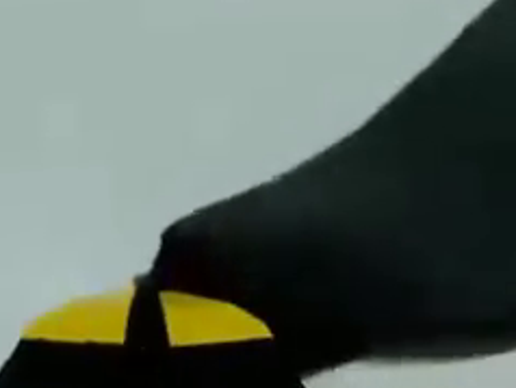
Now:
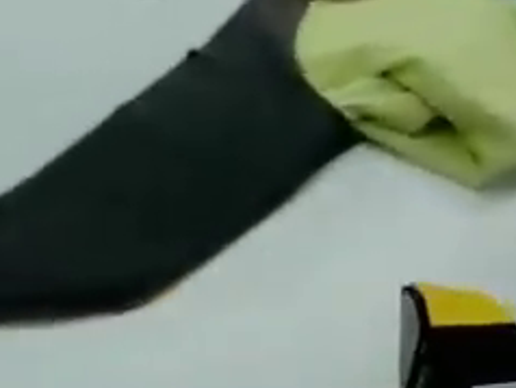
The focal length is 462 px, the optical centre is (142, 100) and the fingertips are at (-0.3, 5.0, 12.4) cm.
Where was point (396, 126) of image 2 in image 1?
out of view
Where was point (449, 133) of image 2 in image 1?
out of view
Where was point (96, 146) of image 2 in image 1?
[452, 78]
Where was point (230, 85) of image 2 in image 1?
out of view
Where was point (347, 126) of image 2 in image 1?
out of view
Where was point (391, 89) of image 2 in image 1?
out of view
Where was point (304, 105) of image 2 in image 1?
out of view
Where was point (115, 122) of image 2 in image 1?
[466, 49]
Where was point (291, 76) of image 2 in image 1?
out of view
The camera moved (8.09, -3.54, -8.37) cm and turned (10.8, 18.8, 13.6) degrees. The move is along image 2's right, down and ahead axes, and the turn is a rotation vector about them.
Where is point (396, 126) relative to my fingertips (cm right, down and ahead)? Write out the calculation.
Same point in image 1: out of view, so can't triangulate
Depth ≈ 23.7 cm
Right of the camera ≈ 14.6 cm
Down from the camera ≈ 1.5 cm
From the fingertips = (right, down, depth) - fingertips = (14.6, 1.5, 23.7) - (-0.3, 5.0, 12.4) = (14.9, -3.5, 11.3) cm
Would the fingertips close on that exact spot? no
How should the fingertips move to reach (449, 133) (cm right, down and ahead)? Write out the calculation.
Same point in image 1: out of view, so can't triangulate
Depth ≈ 22.5 cm
Right of the camera ≈ 17.9 cm
Down from the camera ≈ 1.9 cm
From the fingertips = (right, down, depth) - fingertips = (17.9, 1.9, 22.5) - (-0.3, 5.0, 12.4) = (18.2, -3.1, 10.1) cm
Would the fingertips close on that exact spot? no
